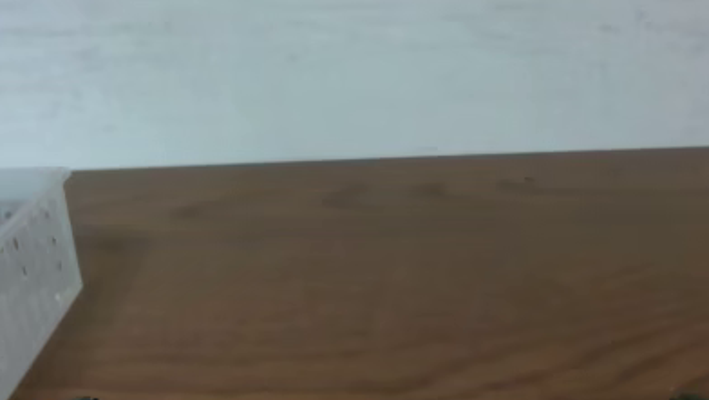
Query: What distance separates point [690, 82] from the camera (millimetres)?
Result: 601 mm
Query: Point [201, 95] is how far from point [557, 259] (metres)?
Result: 0.37 m
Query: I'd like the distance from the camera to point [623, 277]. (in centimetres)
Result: 42 cm
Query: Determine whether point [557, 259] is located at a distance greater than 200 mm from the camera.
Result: yes
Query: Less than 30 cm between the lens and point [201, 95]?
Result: no
